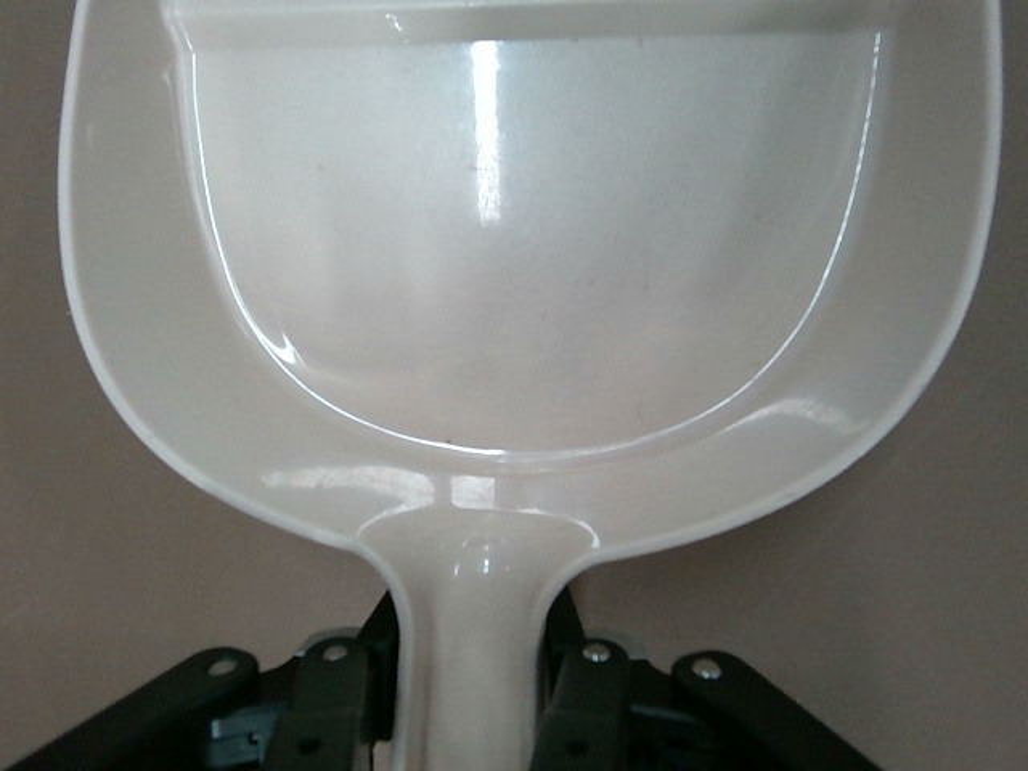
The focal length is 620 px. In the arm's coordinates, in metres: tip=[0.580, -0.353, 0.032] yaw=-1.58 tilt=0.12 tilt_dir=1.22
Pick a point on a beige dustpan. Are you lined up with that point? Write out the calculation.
Beige dustpan: at (530, 273)
Going straight down, the gripper lands at: (479, 627)
Error right in the image ~ 0.013 m
Error up in the image ~ 0.096 m
Image right, in the arm's axes = (cos(yaw), sin(yaw)) = (cos(-1.58), sin(-1.58)) = (-0.009, -1.000)
Image up, in the arm's axes = (-sin(yaw), cos(yaw)) = (1.000, -0.009)
Move = error right * image right + error up * image up = 0.013 * (-0.009, -1.000) + 0.096 * (1.000, -0.009) = (0.096, -0.014) m
Goal = tip + move = (0.580, -0.353) + (0.096, -0.014) = (0.676, -0.367) m
Length of the move = sqrt(0.096**2 + (-0.014)**2) = 0.097 m
Lined up (within 0.02 m)? 0.097 >= 0.02, so no
